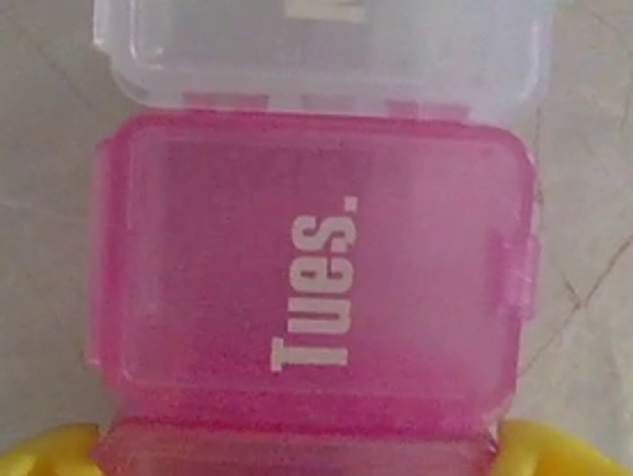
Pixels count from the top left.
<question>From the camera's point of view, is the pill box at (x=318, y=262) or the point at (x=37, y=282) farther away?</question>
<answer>the point at (x=37, y=282)</answer>
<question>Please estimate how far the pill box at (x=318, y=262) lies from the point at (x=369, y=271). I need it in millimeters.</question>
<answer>5 millimeters</answer>
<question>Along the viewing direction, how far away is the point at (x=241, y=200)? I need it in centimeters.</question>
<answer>7.9 centimeters</answer>
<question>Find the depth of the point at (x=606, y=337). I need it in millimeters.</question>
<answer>110 millimeters</answer>
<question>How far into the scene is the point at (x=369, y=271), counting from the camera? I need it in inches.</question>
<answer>3.2 inches</answer>
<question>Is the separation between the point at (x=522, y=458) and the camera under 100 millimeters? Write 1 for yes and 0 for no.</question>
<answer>1</answer>
